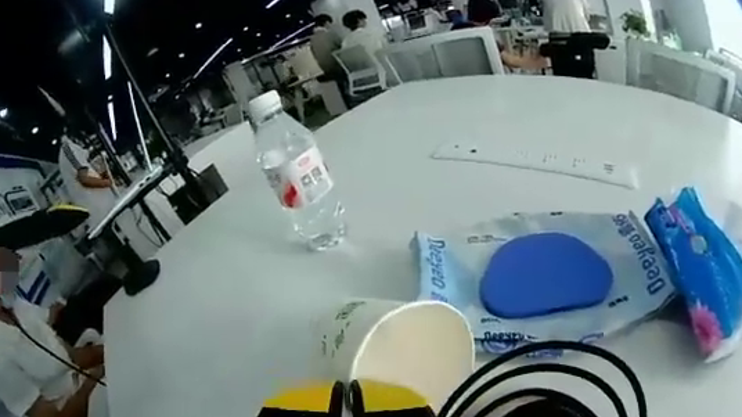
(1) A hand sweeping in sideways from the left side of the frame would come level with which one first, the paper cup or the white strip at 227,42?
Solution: The white strip.
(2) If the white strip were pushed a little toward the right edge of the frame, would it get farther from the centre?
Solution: No.
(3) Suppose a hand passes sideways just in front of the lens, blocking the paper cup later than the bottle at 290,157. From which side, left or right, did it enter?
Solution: Left.
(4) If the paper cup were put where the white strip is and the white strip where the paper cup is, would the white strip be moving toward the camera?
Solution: Yes.
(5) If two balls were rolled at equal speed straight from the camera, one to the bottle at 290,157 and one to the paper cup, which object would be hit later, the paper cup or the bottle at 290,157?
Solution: The bottle.
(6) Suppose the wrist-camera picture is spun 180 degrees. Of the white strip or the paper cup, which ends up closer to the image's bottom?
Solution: The white strip.
